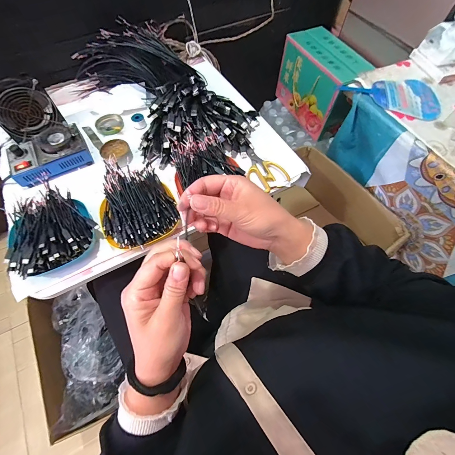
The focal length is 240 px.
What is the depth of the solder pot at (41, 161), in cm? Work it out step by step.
Opposite edges: (9, 173), (87, 144)
Physical span: about 17.8 cm
Span in the image = sqrt((87 - 9)^2 + (173 - 144)^2) = 83 px
Depth = focal length * physical span / span in the image = 240 * 17.8 / 83 = 51.5 cm
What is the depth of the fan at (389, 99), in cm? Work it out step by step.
Opposite edges: (339, 86), (440, 115)
Physical span: about 27.4 cm
Span in the image = sqrt((440 - 339)^2 + (115 - 86)^2) = 105 px
Depth = focal length * physical span / span in the image = 240 * 27.4 / 105 = 62.6 cm
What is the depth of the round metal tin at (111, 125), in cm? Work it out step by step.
Opposite edges: (94, 125), (124, 125)
Physical span: about 7.4 cm
Span in the image = 124 - 94 = 30 px
Depth = focal length * physical span / span in the image = 240 * 7.4 / 30 = 59.2 cm
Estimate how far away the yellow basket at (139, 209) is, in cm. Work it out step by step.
Opposite edges: (128, 169), (128, 249)
Physical span: about 15.0 cm
Span in the image = 249 - 169 = 80 px
Depth = focal length * physical span / span in the image = 240 * 15.0 / 80 = 45.0 cm
